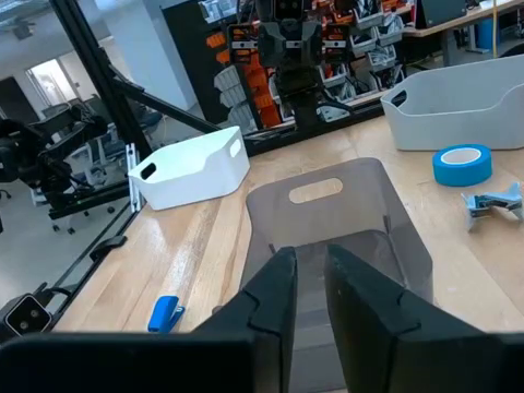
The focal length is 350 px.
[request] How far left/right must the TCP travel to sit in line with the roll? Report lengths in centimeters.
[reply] 20.9 right
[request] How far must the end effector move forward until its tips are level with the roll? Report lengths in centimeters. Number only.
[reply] 30.4
